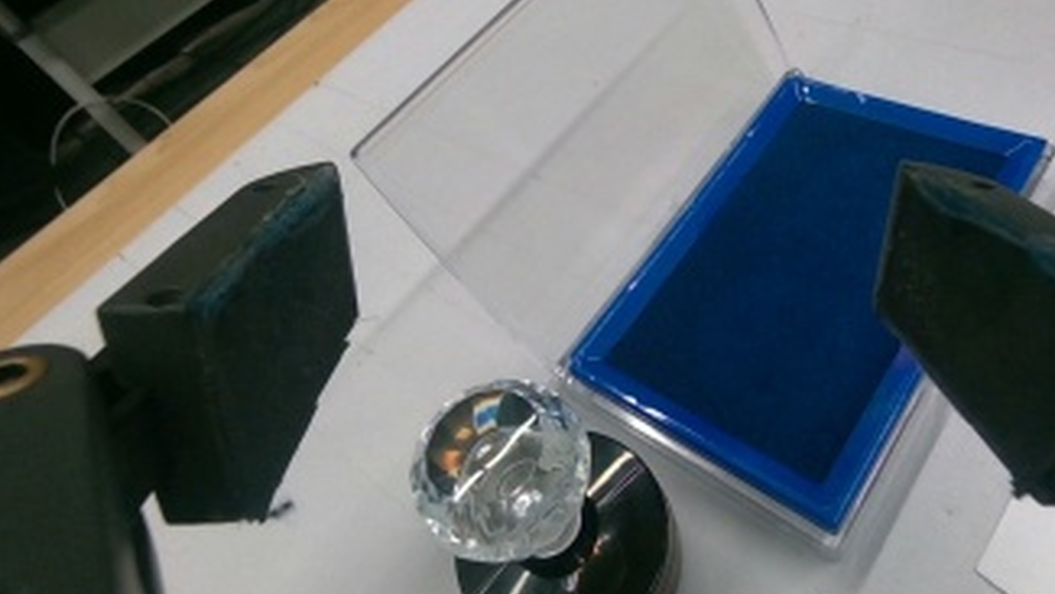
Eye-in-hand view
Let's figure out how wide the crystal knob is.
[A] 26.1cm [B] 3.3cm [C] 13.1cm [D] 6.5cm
B
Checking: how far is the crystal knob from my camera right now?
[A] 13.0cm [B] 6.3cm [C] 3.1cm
A
